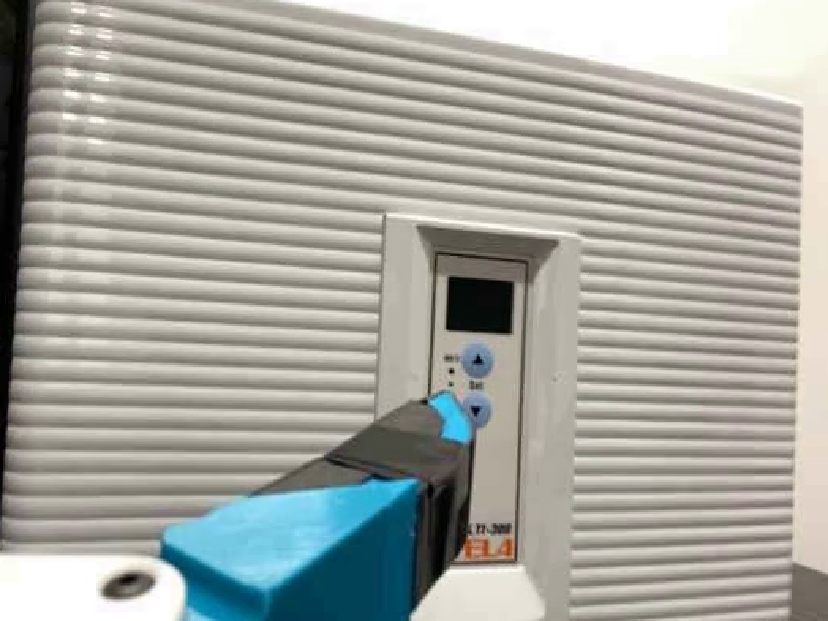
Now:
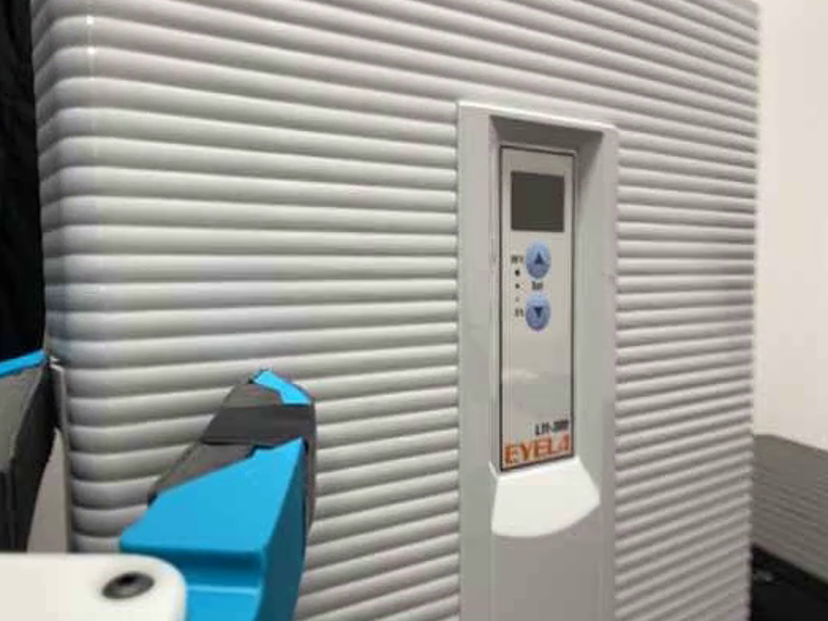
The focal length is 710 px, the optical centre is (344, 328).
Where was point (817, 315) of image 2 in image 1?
out of view
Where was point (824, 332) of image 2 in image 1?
out of view
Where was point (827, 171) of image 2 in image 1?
out of view
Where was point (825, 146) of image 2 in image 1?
out of view
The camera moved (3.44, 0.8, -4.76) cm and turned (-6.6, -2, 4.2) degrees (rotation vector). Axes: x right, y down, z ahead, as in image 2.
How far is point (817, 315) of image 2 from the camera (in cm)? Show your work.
Same point in image 1: out of view, so can't triangulate
Estimated depth ≈ 55.5 cm
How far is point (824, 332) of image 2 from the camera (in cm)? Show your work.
Same point in image 1: out of view, so can't triangulate
Estimated depth ≈ 55.6 cm
